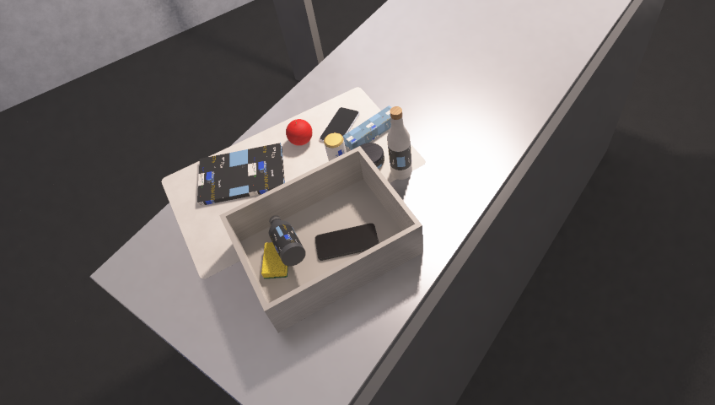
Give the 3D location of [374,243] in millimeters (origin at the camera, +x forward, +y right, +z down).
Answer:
(1289, 43, 103)

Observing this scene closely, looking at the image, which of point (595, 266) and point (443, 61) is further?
point (595, 266)

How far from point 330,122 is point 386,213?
0.389 meters

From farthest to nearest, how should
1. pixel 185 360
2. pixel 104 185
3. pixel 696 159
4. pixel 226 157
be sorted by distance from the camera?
pixel 104 185 → pixel 696 159 → pixel 185 360 → pixel 226 157

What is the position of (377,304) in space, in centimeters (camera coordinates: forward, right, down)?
(120.2, 4.7, 23.8)

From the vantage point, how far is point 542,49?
1662 mm

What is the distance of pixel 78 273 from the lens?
7.467 ft

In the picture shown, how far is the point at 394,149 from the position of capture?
132.1 cm

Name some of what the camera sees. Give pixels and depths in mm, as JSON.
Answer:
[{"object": "bottle", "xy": [286, 241], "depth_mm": 1218}, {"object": "phone", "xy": [346, 241], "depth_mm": 1303}]

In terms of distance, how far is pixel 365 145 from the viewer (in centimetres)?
146.0

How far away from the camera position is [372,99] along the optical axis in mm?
1624

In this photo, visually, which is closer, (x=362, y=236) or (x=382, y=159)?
(x=362, y=236)

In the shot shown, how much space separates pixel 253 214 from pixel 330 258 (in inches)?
8.92

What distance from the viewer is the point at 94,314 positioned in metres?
2.142

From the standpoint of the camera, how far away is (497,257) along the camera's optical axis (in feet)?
3.941

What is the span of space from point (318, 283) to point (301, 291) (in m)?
0.041

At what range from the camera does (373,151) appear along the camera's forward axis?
144.2 cm

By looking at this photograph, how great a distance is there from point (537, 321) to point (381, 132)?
3.112 ft
